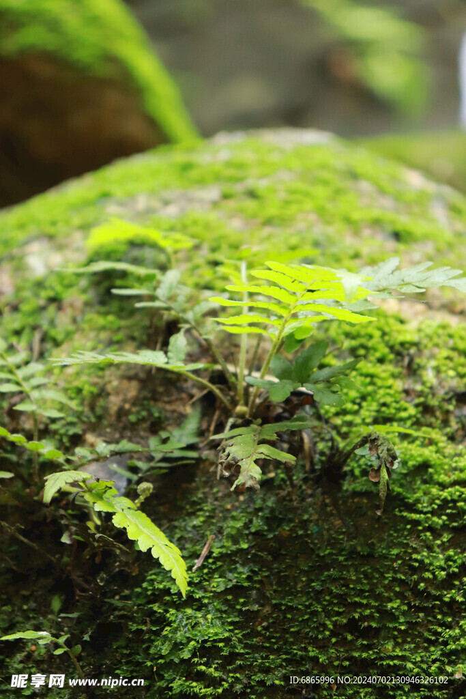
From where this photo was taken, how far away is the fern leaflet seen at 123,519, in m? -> 0.194 m
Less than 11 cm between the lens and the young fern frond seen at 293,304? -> nope
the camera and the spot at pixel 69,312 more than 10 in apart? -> yep
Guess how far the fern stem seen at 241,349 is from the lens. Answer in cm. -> 24.9 cm
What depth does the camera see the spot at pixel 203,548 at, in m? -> 0.228 m
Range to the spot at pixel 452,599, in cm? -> 20.2 cm
